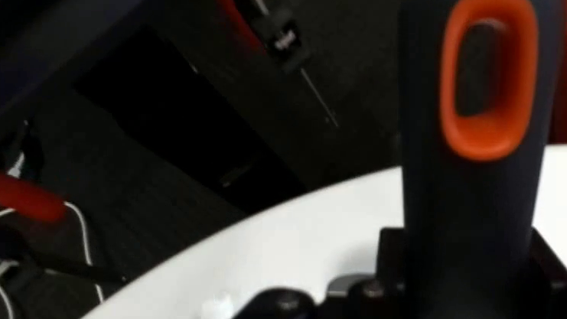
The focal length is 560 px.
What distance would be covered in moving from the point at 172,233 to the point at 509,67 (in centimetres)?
116.4

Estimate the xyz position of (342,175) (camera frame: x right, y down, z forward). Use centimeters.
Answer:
(12.2, 3.3, 114.9)

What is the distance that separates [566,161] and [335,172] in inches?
34.43

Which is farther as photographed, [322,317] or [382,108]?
[382,108]

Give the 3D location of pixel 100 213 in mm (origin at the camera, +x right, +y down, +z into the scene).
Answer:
(-399, 121, 1296)

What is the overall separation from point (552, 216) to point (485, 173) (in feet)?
0.62

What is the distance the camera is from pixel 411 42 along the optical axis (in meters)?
0.11

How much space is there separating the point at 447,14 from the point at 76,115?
141.0cm

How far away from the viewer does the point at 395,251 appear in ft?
0.47

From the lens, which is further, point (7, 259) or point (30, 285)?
point (30, 285)

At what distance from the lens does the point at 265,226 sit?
12.79 inches

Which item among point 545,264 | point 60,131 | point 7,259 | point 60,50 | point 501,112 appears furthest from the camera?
point 60,131

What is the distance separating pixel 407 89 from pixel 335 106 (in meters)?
1.11

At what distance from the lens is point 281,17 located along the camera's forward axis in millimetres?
320

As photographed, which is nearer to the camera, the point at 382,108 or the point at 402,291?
the point at 402,291

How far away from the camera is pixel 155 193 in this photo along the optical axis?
127.0cm

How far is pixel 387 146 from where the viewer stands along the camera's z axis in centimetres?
114.5

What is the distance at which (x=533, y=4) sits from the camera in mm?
98

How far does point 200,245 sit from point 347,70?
95.0 centimetres

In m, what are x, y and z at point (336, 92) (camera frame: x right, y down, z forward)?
(0.116, -0.145, 1.222)

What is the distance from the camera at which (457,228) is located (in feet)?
0.40

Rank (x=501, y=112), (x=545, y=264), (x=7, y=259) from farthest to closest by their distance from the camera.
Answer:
(x=7, y=259) > (x=545, y=264) > (x=501, y=112)

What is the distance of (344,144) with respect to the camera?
3.846 ft
